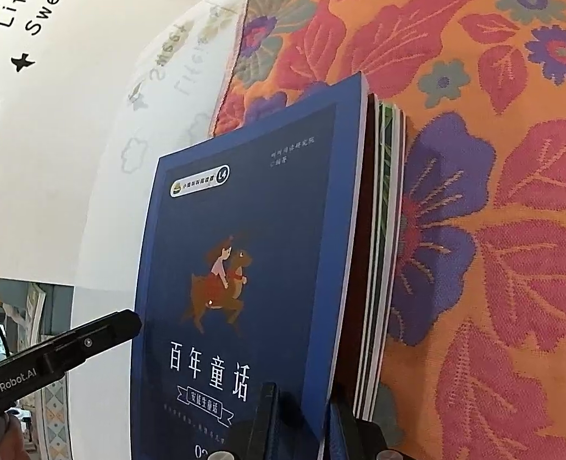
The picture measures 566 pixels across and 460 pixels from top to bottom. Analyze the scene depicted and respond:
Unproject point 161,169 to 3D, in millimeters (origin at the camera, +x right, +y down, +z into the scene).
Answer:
(-86, -46, 231)

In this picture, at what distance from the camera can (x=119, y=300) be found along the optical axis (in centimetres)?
32.5

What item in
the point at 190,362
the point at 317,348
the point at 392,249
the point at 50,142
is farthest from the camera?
the point at 50,142

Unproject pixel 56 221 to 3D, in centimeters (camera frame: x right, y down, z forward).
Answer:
(-88.2, -8.6, 111.9)

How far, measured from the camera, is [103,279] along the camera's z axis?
37.4 cm

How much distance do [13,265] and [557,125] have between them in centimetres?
143.5

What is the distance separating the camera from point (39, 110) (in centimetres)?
104.5

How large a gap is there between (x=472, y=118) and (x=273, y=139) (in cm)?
9.3

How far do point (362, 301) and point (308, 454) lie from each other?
5.8 centimetres

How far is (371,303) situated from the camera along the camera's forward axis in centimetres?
11.9

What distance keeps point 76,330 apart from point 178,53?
1.303 ft

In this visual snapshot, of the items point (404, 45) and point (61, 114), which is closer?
point (404, 45)

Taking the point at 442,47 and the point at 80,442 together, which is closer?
the point at 442,47

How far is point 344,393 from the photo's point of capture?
0.337 feet

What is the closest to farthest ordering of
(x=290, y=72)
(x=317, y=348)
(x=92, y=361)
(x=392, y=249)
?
(x=317, y=348) → (x=392, y=249) → (x=290, y=72) → (x=92, y=361)

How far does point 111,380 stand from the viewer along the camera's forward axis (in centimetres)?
31.0

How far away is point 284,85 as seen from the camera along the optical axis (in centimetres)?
21.6

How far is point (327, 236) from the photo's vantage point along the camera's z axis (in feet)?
0.397

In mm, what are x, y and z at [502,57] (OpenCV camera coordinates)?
(104, -93, 127)

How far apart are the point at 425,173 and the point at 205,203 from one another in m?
0.114

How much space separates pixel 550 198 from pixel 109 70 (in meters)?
1.618

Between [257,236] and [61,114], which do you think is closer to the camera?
[257,236]

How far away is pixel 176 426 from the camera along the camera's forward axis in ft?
0.520
